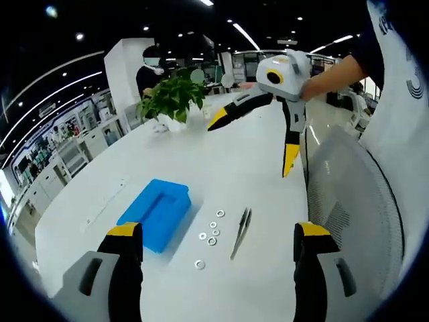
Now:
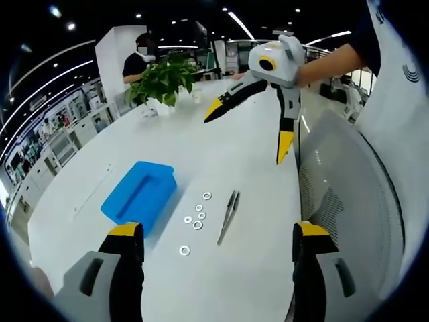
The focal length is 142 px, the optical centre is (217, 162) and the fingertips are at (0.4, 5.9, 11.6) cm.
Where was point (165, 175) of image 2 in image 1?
[180, 194]
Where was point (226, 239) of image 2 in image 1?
[239, 254]
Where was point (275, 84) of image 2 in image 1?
[280, 98]
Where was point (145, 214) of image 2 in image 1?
[161, 230]
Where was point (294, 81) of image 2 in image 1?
[300, 95]
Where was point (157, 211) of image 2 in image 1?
[173, 228]
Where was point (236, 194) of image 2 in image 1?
[248, 212]
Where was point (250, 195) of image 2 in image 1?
[260, 212]
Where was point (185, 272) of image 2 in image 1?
[200, 284]
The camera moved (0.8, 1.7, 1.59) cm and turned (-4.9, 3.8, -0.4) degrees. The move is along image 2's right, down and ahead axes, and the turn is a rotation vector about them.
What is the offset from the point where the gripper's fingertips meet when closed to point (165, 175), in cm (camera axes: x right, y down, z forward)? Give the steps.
Match in image 1: (180, 194)
Lens distortion: small
Corrected for the turn = (180, 194) rotated by (4.9, -3.8, 0.4) degrees = (170, 182)
Disparity in y = 182 - 175 = 7 px, too small to triangulate
Depth ≈ 32.0 cm
Right of the camera ≈ -12.2 cm
Down from the camera ≈ 3.1 cm
Offset = (right, down, depth) - fingertips = (-12.2, 3.1, 32.0) - (0.4, 5.9, 11.6) = (-12.6, -2.8, 20.4) cm
Is that point where the fingertips would close? no
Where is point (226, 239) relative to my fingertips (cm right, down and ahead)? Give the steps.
Match in image 1: (239, 254)
Lens distortion: too large to triangulate
Depth ≈ 22.0 cm
Right of the camera ≈ 1.6 cm
Down from the camera ≈ 13.3 cm
Offset = (right, down, depth) - fingertips = (1.6, 13.3, 22.0) - (0.4, 5.9, 11.6) = (1.2, 7.4, 10.4) cm
Is that point where the fingertips would close? no
